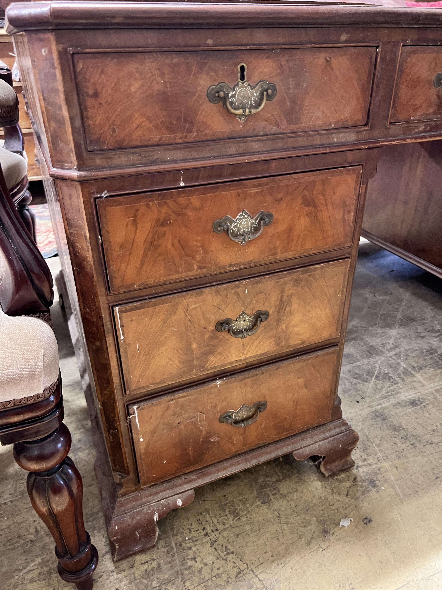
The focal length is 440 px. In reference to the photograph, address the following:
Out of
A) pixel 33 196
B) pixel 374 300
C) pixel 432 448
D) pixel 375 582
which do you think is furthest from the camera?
pixel 33 196

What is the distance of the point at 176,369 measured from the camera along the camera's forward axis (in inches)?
32.5

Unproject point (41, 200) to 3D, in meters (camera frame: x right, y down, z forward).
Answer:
(-1.20, -0.63, 2.94)

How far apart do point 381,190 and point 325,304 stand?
123 cm

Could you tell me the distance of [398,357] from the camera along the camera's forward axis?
1.53 meters

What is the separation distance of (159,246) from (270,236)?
0.67ft

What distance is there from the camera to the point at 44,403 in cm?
66

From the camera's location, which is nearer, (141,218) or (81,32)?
(81,32)

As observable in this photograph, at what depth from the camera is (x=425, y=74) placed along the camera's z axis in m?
0.76

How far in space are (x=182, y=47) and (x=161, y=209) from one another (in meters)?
0.22

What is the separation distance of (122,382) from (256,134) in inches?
18.9

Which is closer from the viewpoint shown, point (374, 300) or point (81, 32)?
point (81, 32)

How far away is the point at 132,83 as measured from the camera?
0.58 meters

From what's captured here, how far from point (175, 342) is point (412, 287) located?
1495 mm

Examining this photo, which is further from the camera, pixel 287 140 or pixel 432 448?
pixel 432 448

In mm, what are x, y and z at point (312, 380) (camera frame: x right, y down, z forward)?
(206, 191, 990)

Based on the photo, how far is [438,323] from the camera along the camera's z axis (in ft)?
5.59

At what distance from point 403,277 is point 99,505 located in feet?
5.25

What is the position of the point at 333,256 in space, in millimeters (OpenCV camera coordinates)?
(220, -76, 862)

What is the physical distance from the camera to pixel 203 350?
832mm

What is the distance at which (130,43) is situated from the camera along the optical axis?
553 millimetres

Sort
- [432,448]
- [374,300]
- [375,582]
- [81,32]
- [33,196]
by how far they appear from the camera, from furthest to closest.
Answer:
[33,196] > [374,300] > [432,448] > [375,582] > [81,32]

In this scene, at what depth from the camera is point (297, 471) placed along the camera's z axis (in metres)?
1.14
